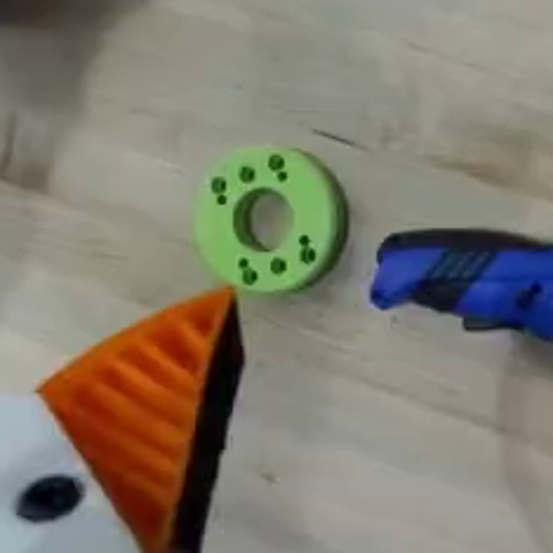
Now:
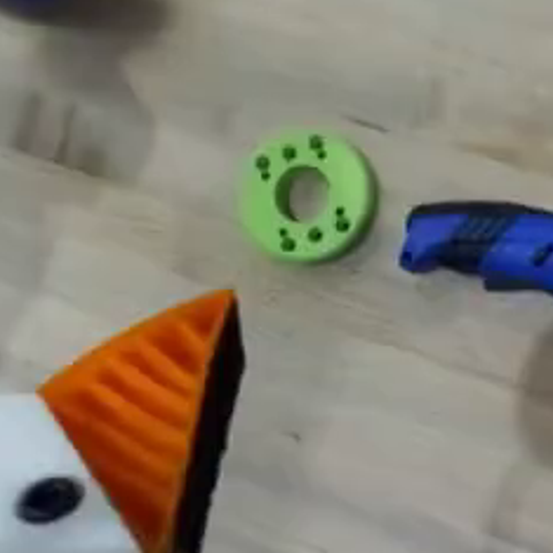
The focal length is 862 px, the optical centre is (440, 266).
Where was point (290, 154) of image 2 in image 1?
[248, 175]
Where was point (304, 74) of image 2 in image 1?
[263, 79]
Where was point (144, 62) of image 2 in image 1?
[86, 66]
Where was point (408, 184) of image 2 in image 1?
[380, 209]
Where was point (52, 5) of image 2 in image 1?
out of view
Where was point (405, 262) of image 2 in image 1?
[377, 298]
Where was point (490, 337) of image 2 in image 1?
[474, 378]
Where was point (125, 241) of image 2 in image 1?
[79, 266]
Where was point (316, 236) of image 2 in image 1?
[279, 267]
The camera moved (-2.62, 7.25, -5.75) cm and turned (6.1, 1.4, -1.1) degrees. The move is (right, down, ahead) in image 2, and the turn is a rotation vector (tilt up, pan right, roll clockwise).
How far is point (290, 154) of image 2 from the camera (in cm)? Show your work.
In image 1: (248, 175)
Lens distortion: small
Corrected for the turn = (248, 175) rotated by (-6.1, -1.4, 1.1) degrees = (228, 263)
Parallax in y = 263 - 154 = 109 px
Pixels from centre = 263 - 266 = -3 px
Depth = (focal length * move down - pixels from centre * move ahead) / parallax = (862 * 7.25 - (-3) * (-5.75)) / 109 = (6249.5 - 17.25) / 109 = 6232.25 / 109 = 57.2 cm
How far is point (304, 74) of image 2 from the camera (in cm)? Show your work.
In image 1: (263, 79)
Lens distortion: small
Corrected for the turn = (263, 79) rotated by (-6.1, -1.4, 1.1) degrees = (247, 169)
Parallax in y = 169 - 74 = 95 px
Pixels from centre = 169 - 266 = -97 px
Depth = (focal length * move down - pixels from centre * move ahead) / parallax = (862 * 7.25 - (-97) * (-5.75)) / 95 = (6249.5 - 557.75) / 95 = 5691.75 / 95 = 59.9 cm
